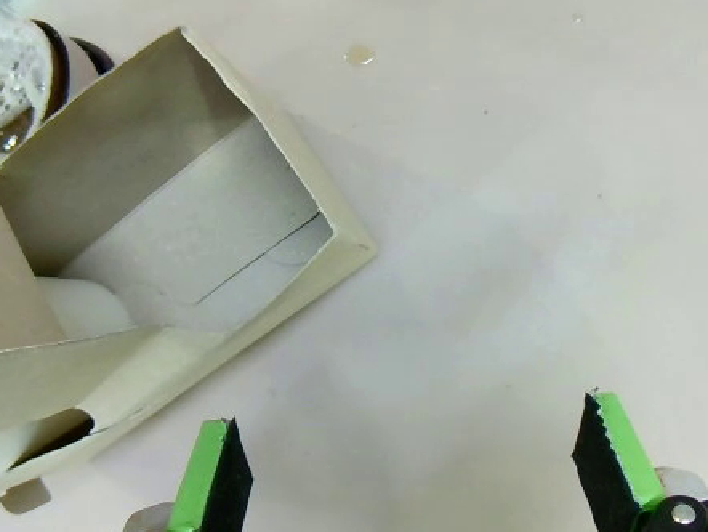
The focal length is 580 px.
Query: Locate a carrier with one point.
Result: (138, 286)
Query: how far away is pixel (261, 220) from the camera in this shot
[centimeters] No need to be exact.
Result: 25
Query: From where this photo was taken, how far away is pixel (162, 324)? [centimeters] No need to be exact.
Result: 26
